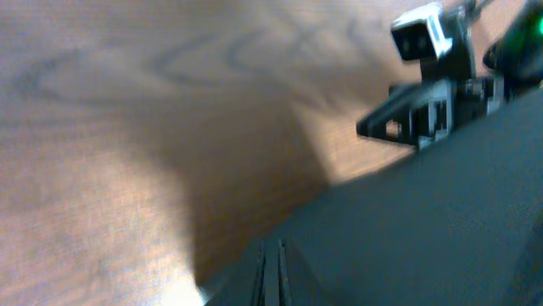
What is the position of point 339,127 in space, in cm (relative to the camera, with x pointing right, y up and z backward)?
(9.6, 3.8, -40.2)

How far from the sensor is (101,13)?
11.47 inches

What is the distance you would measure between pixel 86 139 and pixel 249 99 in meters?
0.18

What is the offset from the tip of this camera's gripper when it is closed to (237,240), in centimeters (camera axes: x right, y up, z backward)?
(-3.7, -5.7, -19.5)

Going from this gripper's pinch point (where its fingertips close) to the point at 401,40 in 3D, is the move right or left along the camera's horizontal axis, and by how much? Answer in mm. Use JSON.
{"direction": "right", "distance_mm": 123}

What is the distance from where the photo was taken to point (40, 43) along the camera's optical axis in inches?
10.13

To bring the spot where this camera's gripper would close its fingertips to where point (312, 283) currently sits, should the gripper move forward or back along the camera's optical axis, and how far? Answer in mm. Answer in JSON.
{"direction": "back", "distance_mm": 33}

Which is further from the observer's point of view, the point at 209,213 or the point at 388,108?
the point at 209,213

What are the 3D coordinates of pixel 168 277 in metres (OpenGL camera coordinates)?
(-0.097, -0.113, -0.251)

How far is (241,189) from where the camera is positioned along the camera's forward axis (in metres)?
0.31

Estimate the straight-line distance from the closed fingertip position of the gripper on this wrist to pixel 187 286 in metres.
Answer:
0.20

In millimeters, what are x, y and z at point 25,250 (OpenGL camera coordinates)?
(-195, -75, -213)

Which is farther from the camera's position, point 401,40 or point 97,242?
point 401,40

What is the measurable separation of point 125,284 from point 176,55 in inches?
9.46

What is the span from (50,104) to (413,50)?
34.0cm

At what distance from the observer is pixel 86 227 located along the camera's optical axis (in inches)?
9.23

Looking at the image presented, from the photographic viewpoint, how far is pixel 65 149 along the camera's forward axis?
0.24 m

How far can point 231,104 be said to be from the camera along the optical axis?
0.33 m

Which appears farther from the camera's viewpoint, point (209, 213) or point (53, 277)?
point (209, 213)

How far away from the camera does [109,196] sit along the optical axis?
249 millimetres

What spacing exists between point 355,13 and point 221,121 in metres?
0.35

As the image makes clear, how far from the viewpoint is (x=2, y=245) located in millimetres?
208

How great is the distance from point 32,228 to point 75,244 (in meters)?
0.03

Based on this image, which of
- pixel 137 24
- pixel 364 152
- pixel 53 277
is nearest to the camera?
pixel 53 277

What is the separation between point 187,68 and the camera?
1.048 ft

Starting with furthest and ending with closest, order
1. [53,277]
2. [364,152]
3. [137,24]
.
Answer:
[364,152] → [137,24] → [53,277]

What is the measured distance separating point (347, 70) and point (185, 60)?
0.843 feet
